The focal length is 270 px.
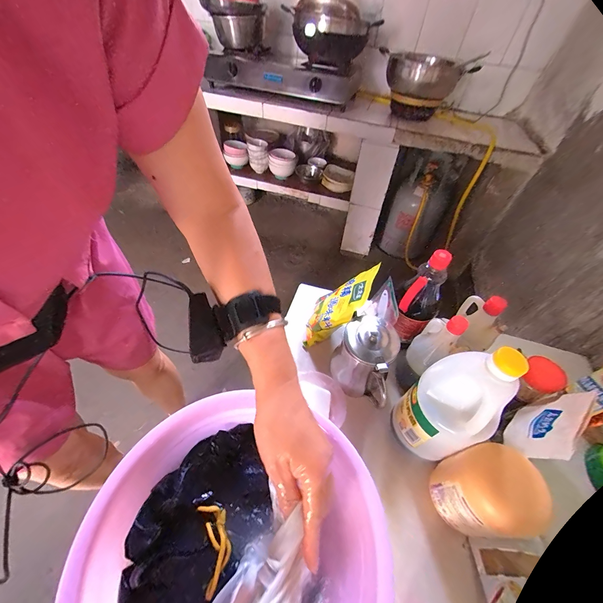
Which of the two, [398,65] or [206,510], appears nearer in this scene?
[206,510]

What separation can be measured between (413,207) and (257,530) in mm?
1546

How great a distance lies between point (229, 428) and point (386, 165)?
4.026 feet

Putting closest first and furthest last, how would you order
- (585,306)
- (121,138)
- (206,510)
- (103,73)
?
(103,73)
(121,138)
(206,510)
(585,306)

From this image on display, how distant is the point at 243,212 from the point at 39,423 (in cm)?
51.2

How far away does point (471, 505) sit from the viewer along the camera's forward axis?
0.372 metres

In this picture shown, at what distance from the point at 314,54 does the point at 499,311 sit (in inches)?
52.55

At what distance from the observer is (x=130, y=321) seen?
539 millimetres

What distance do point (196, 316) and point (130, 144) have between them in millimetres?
162

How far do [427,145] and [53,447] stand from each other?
4.833 ft

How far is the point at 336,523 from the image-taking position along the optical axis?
1.297 ft

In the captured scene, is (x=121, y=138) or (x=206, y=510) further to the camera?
(x=206, y=510)

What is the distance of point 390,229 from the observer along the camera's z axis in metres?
1.645

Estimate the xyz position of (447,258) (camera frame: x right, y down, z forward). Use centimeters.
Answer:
(26.3, -7.8, 49.1)

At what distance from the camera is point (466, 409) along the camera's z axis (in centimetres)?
38.1

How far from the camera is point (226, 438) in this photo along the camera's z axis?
1.400 ft

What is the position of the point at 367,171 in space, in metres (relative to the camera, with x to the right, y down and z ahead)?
(0.307, -0.608, 1.273)

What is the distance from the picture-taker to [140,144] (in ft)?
0.671

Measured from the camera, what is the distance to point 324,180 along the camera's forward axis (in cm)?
148.1

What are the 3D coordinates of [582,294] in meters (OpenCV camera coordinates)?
(0.788, -0.018, 0.762)

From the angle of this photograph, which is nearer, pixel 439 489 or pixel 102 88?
pixel 102 88

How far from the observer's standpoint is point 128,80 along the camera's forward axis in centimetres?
17.0

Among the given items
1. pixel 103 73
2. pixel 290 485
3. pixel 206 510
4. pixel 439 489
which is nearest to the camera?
pixel 103 73
